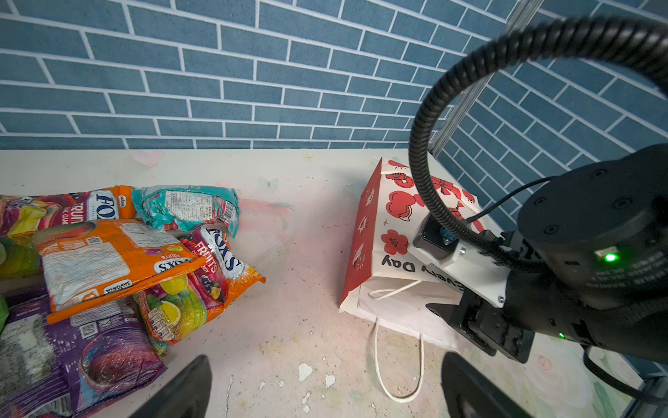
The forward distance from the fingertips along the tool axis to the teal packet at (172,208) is twenty-four centimetres.
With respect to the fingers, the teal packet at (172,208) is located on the left.
